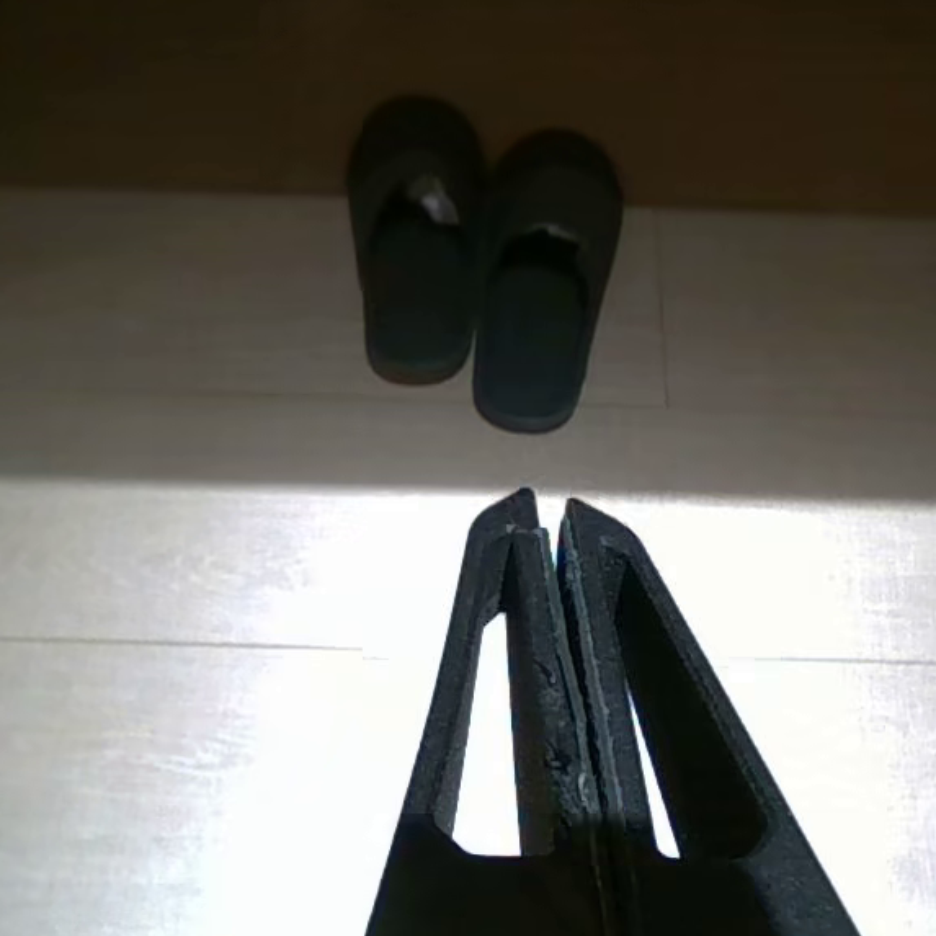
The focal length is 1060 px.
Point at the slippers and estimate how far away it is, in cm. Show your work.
Location: (482, 255)
Edge pixels: (351, 234), (603, 296)
Size in pixels = √((603 − 351)² + (296 − 234)²) = 260 px
Real size ≈ 20.2 cm
Distance = focal length × real size / size in pixels = 1060 × 20.2 / 260 = 82.4 cm
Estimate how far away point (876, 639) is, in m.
0.720
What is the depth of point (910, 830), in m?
0.670
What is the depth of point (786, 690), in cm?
70.4
